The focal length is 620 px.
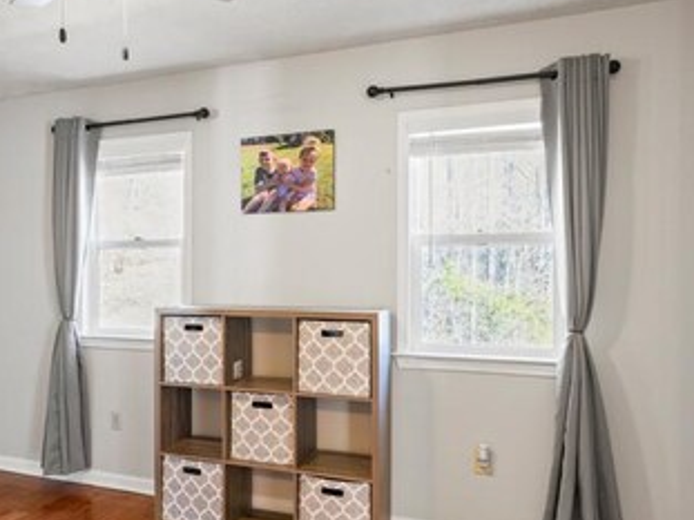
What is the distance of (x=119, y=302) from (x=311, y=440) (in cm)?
154

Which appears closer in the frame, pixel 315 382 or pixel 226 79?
pixel 315 382

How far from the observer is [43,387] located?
3.82m

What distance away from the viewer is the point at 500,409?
127 inches

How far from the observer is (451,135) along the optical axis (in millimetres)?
3367

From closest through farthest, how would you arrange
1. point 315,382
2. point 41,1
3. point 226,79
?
1. point 41,1
2. point 315,382
3. point 226,79

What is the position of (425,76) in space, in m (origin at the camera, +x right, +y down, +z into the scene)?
(0.36, -0.93, 3.39)

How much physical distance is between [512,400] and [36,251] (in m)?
3.03

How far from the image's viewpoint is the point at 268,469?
3.17m

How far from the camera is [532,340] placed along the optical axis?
3.29 metres

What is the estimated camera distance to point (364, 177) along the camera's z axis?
3.43 m

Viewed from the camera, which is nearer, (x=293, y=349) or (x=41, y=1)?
(x=41, y=1)

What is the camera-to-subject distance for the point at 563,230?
3116 millimetres

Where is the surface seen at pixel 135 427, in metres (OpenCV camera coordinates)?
(-1.33, 1.05, 3.65)

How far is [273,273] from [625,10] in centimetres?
207

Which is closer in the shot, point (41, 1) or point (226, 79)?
point (41, 1)

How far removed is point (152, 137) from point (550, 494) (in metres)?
2.88

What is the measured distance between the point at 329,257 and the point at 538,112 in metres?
1.23

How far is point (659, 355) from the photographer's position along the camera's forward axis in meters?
3.09

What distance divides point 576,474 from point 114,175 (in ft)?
9.98

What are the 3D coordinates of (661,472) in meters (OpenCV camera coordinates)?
(1.37, 0.96, 3.05)

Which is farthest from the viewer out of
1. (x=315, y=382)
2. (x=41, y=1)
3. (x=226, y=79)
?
(x=226, y=79)

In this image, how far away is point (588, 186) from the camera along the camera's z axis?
309 cm
